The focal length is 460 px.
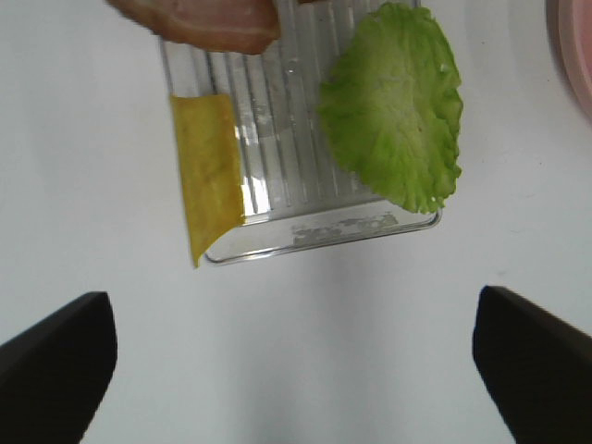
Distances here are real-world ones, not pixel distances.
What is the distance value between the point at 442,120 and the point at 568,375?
6.32 inches

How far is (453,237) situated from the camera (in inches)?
11.85

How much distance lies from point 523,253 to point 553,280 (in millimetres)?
29

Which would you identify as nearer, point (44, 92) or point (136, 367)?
point (44, 92)

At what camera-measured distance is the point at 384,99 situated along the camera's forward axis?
0.26 metres

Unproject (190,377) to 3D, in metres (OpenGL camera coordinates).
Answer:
(-0.072, -0.122, -0.317)

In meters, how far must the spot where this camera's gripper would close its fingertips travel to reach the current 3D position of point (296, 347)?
0.20

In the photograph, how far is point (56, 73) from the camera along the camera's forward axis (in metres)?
0.28

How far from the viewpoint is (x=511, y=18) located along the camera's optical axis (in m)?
0.28

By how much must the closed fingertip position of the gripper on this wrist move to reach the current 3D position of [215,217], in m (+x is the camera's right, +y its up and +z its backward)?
(-0.045, 0.022, -0.142)

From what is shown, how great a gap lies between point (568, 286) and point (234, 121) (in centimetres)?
24.6

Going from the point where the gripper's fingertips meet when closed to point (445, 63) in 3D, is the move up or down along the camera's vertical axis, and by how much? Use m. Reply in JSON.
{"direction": "up", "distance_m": 0.095}

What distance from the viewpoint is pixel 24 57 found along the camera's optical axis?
27.8 cm

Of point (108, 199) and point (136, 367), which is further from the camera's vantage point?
point (136, 367)

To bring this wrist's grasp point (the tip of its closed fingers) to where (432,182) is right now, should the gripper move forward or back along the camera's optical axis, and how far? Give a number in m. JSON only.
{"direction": "forward", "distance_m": 0.123}

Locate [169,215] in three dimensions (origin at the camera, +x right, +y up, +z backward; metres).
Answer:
(-0.081, -0.009, -0.296)

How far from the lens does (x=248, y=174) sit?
29.1 centimetres

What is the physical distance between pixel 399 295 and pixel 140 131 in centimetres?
19.9

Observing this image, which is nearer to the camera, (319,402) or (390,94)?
(390,94)

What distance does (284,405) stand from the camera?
32.2 cm

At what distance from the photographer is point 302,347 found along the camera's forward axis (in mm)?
314

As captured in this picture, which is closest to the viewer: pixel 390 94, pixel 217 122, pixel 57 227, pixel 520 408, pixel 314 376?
pixel 520 408

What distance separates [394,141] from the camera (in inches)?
10.31

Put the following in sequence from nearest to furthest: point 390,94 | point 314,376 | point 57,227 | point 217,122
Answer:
point 390,94 → point 217,122 → point 57,227 → point 314,376

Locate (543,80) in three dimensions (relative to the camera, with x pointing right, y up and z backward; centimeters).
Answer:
(15.4, 7.5, -28.4)

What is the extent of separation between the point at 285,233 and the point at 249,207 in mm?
29
